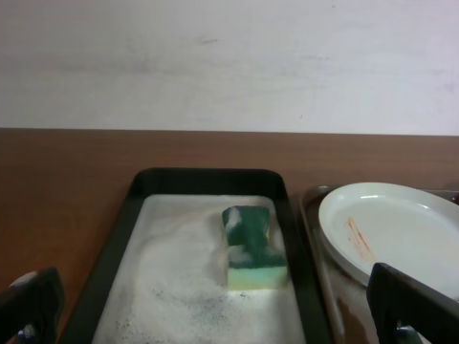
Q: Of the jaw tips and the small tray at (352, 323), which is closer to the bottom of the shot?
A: The small tray at (352, 323)
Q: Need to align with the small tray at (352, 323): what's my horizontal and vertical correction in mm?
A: Right by 116 millimeters, down by 160 millimeters
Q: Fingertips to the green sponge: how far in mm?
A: 197 millimeters
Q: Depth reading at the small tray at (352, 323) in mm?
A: 264 millimeters
